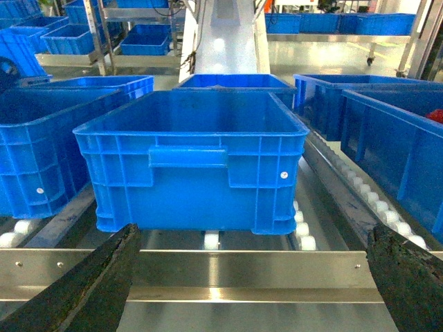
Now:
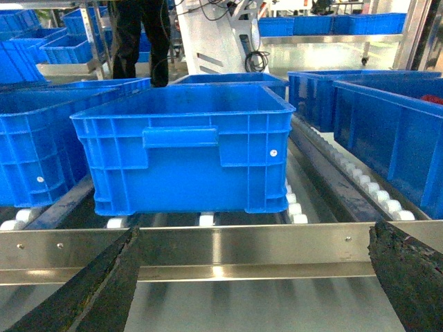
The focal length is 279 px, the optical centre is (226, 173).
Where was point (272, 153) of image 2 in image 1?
[282, 175]
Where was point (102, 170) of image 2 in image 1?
[105, 186]
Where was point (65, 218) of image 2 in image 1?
[65, 234]
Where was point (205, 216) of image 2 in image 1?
[210, 235]
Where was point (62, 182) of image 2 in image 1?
[62, 193]
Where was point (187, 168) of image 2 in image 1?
[194, 187]
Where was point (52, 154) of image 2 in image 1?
[52, 164]
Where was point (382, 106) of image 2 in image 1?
[394, 122]
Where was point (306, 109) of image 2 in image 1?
[313, 115]
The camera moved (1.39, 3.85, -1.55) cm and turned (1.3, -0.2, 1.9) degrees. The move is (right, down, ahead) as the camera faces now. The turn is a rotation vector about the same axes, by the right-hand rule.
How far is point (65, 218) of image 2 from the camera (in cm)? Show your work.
Same point in image 1: (65, 234)
Lens distortion: small
Without the rotation = (65, 234) rotated by (-1.3, 0.2, -1.9) degrees = (68, 246)
Shift in y = 246 − 218 = 28 px
Pixels from centre = 246 − 173 = 73 px
Depth = (focal length × move down − pixels from centre × move ahead) / shift = (279 × 3.85 − 73 × (-1.55)) / 28 = (1074.15 − (-113.15)) / 28 = 1187.3 / 28 = 42.4 cm
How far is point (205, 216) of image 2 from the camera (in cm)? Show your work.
Same point in image 1: (210, 235)
Lens distortion: small
Without the rotation = (210, 235) rotated by (-1.3, 0.2, -1.9) degrees = (213, 242)
Shift in y = 242 − 216 = 26 px
Pixels from centre = 242 − 173 = 69 px
Depth = (focal length × move down − pixels from centre × move ahead) / shift = (279 × 3.85 − 69 × (-1.55)) / 26 = (1074.15 − (-106.95)) / 26 = 1181.1 / 26 = 45.4 cm
